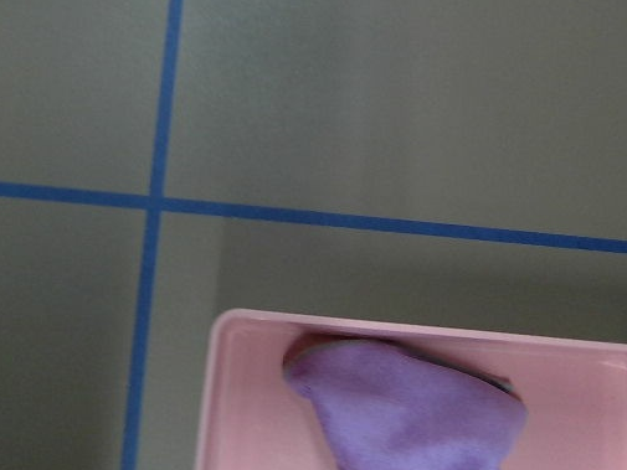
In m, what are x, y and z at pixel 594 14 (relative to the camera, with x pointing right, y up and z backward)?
(0.232, 0.183, -0.483)

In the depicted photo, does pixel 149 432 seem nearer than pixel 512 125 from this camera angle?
Yes

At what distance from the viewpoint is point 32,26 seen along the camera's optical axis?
40.8 cm

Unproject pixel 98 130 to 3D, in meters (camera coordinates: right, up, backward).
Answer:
(-0.154, 0.075, -0.405)

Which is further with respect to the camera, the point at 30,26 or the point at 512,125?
the point at 512,125

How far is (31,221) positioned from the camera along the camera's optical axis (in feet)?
1.278

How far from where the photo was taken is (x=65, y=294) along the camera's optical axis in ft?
1.269

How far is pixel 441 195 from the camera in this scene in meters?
0.440

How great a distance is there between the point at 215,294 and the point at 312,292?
69 mm

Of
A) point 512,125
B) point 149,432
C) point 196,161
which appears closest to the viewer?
point 149,432

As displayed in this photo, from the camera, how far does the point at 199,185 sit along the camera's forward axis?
16.20 inches

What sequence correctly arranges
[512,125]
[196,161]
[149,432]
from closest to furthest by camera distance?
[149,432], [196,161], [512,125]

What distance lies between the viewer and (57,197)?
395 millimetres

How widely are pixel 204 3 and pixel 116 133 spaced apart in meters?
0.121

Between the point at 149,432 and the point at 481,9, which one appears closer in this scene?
the point at 149,432

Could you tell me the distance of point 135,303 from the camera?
1.292 ft

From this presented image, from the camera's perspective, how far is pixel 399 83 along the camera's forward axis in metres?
0.447

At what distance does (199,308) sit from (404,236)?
15.9 cm

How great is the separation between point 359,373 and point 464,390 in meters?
0.072

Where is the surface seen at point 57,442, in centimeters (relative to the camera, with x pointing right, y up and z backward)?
(-16.9, -13.7, -37.4)

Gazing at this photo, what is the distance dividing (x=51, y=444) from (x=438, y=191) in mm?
325

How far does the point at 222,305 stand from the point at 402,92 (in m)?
0.213

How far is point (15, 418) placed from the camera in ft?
1.218
